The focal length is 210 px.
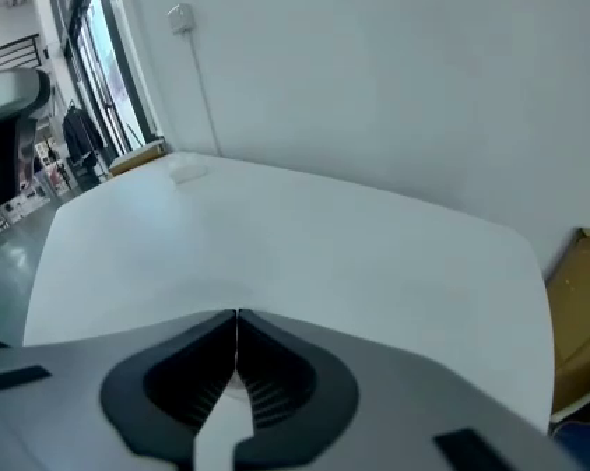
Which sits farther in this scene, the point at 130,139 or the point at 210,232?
the point at 130,139

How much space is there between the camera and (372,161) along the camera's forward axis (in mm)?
467

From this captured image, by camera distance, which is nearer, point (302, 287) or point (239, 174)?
point (302, 287)

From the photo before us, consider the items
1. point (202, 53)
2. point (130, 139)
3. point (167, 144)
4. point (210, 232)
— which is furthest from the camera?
point (130, 139)

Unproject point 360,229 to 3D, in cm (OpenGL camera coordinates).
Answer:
(9.2, 0.7, -30.2)

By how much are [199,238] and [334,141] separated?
0.378 m

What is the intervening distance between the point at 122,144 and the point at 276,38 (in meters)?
2.562

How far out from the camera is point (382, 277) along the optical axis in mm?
239

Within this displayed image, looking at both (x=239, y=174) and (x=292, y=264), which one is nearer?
(x=292, y=264)

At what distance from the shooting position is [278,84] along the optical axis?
0.448 meters

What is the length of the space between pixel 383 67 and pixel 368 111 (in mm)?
92

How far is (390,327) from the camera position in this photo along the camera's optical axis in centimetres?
19.5

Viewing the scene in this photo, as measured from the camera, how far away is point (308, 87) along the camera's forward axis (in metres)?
0.423

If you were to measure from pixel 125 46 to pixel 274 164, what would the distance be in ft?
5.817

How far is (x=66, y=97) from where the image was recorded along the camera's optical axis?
1.754m

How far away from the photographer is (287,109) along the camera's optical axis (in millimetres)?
486

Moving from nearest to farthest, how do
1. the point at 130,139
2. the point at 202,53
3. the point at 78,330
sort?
the point at 78,330
the point at 202,53
the point at 130,139

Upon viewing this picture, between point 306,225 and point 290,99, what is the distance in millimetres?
350

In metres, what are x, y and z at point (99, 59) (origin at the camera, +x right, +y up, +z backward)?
(-1.913, 1.815, -1.117)

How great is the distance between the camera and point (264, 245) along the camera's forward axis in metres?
0.293

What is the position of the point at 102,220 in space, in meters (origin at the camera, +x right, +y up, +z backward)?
(-0.473, 0.026, -0.389)

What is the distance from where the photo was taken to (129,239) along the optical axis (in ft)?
1.055

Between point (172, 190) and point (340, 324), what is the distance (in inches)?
19.11
